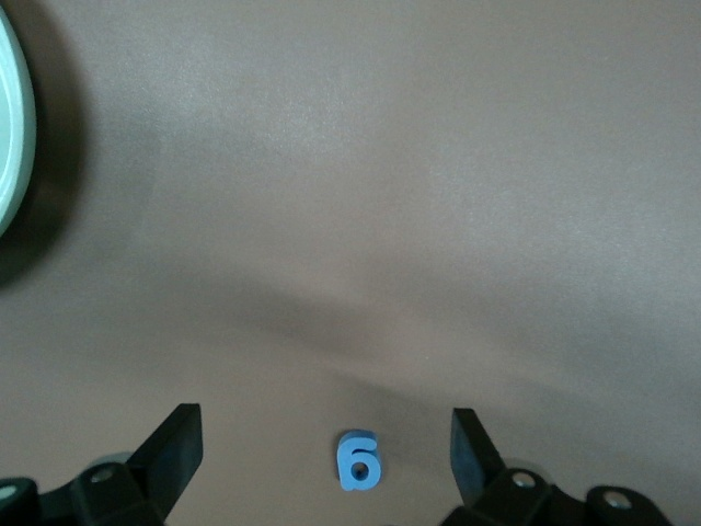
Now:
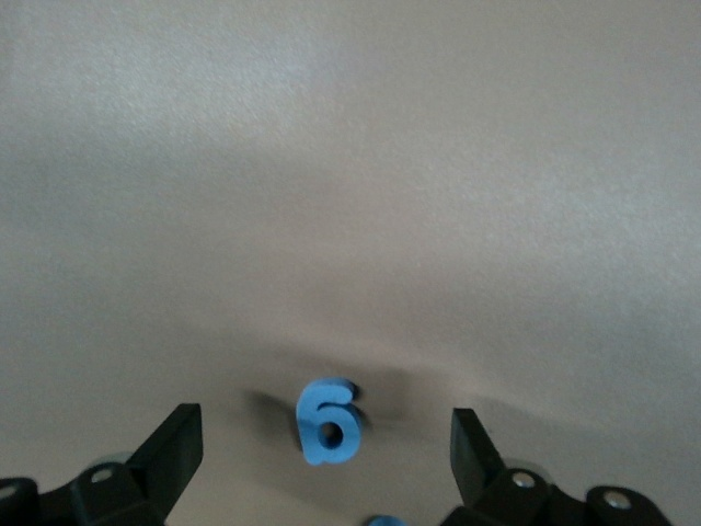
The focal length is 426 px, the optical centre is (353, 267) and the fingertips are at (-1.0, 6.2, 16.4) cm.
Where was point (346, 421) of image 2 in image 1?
[371, 460]
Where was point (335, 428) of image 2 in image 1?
[363, 466]
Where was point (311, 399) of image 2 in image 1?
[348, 446]
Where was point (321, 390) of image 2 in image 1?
[354, 441]
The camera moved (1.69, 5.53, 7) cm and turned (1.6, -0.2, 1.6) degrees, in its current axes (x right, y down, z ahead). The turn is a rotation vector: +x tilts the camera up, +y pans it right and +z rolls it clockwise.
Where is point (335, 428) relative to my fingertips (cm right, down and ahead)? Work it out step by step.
Match in image 1: (363, 466)
Lens distortion: small
With the camera's turn undone = (363, 466) rotated by (-1.6, 0.2, -1.6) degrees = (370, 480)
Disparity in y = 480 - 428 = 52 px
Pixels from centre = 480 - 267 = 213 px
Depth = (focal length · move down - pixels from centre · move ahead) / disparity = (426 · 5.53 - 213 · 7) / 52 = (2355.78 - 1491) / 52 = 864.78 / 52 = 16.6 cm
Right of the camera = (x - centre x) · depth / focal length = (335 - 353) · 16.6 / 426 = -0.7 cm
Down from the camera = (y - centre y) · depth / focal length = (428 - 267) · 16.6 / 426 = 6.3 cm
From the fingertips = (right, down, depth) - fingertips = (-0.7, 6.3, 16.6) - (-1.0, 6.2, 16.4) = (0.3, 0.1, 0.2) cm
Is that point where the fingertips would close? yes
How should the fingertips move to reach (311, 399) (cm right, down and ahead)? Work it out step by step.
Match in image 1: (348, 446)
Lens distortion: small
With the camera's turn undone = (348, 446) rotated by (-1.6, 0.2, -1.6) degrees = (355, 460)
Disparity in y = 460 - 399 = 61 px
Pixels from centre = 460 - 267 = 193 px
Depth = (focal length · move down - pixels from centre · move ahead) / disparity = (426 · 5.53 - 193 · 7) / 61 = (2355.78 - 1351) / 61 = 1004.78 / 61 = 16.5 cm
Right of the camera = (x - centre x) · depth / focal length = (311 - 353) · 16.5 / 426 = -1.6 cm
Down from the camera = (y - centre y) · depth / focal length = (399 - 267) · 16.5 / 426 = 5.1 cm
From the fingertips = (right, down, depth) - fingertips = (-1.6, 5.1, 16.5) - (-1.0, 6.2, 16.4) = (-0.6, -1.1, 0.1) cm
Is that point where the fingertips would close? maybe
